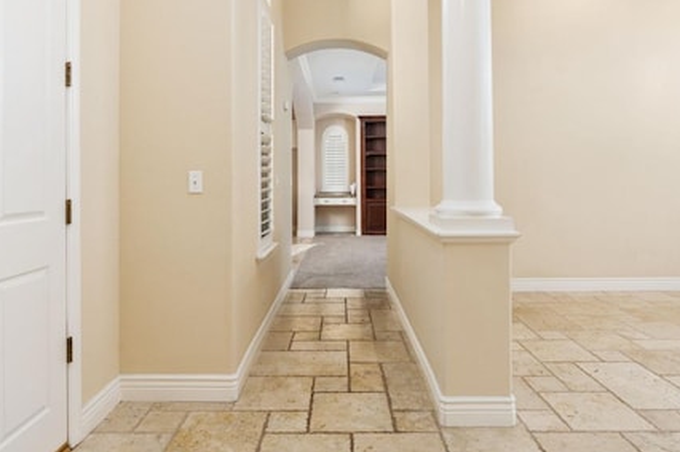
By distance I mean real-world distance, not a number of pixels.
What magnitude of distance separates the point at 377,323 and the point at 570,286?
227 centimetres

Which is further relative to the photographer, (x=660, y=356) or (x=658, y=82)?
(x=658, y=82)

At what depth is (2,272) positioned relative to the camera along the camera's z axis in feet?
5.41

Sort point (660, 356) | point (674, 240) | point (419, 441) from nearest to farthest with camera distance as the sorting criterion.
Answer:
1. point (419, 441)
2. point (660, 356)
3. point (674, 240)

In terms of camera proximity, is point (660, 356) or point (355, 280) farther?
point (355, 280)

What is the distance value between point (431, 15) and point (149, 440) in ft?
13.9

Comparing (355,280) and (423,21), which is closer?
(423,21)

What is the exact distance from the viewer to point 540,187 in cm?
470

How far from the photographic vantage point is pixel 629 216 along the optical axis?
4718mm

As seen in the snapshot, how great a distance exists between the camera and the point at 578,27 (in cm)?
453

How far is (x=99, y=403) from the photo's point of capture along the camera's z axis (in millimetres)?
2291

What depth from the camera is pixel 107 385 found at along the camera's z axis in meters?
2.37

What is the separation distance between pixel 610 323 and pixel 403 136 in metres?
2.28

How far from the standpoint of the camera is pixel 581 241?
474cm

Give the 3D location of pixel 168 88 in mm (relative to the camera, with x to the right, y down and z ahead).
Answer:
(-892, -721, 2332)

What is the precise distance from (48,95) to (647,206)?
205 inches

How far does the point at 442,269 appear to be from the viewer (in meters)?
2.23

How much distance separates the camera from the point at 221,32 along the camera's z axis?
2.30 meters

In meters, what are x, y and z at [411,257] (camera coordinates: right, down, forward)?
(0.50, 0.21, 3.26)

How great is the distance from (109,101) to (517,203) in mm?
3880

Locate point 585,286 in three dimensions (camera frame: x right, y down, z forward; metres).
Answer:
(2.48, 0.59, 4.77)

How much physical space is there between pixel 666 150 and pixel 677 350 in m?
2.39

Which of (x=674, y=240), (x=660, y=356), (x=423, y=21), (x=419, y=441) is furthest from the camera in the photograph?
(x=674, y=240)
